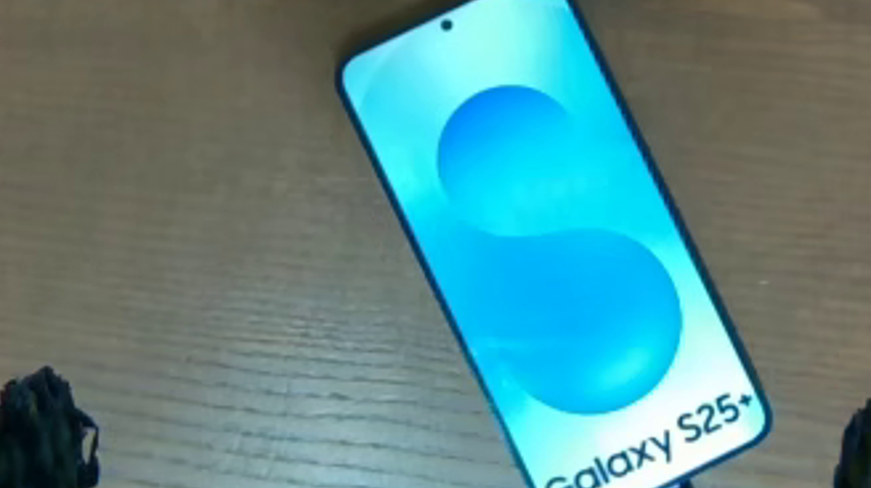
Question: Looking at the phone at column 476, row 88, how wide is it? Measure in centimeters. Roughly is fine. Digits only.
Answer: 7

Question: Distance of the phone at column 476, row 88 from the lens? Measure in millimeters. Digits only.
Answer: 258

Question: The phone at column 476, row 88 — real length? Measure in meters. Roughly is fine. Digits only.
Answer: 0.16

